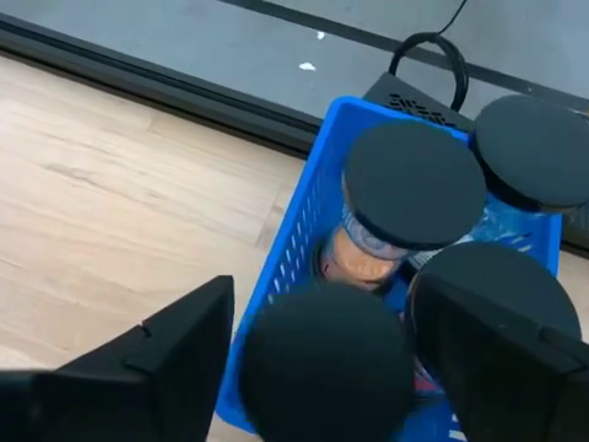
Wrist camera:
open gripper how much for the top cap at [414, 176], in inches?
1.7 inches

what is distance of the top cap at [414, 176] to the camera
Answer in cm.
11.9 centimeters

